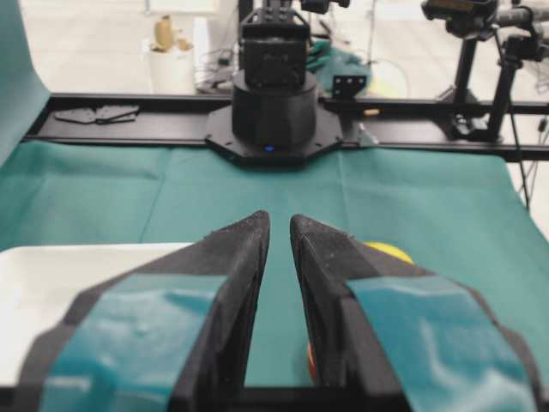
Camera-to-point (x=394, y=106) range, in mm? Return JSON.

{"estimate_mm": 934}

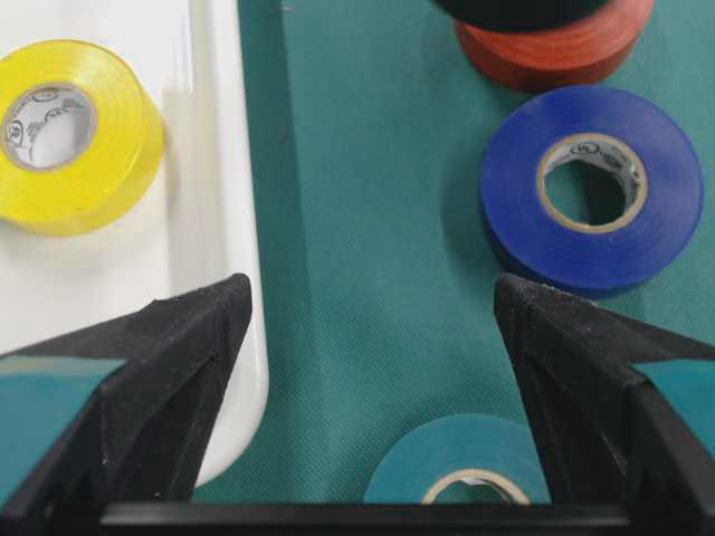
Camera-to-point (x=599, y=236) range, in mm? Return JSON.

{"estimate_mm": 241}

